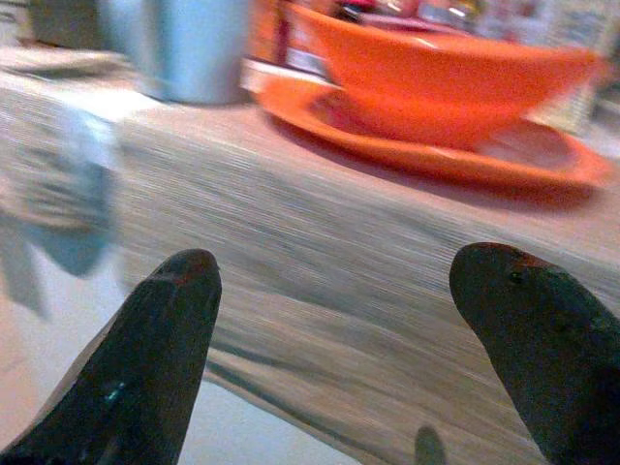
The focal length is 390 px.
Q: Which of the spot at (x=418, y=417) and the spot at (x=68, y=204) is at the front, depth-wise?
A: spot at (x=418, y=417)
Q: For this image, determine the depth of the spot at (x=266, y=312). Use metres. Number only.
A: 0.220
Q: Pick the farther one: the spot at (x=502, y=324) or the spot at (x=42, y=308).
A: spot at (x=42, y=308)
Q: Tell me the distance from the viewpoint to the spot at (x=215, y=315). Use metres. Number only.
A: 0.098
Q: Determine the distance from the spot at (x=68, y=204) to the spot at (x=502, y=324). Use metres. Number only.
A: 0.283
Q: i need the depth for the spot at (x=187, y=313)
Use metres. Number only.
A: 0.075
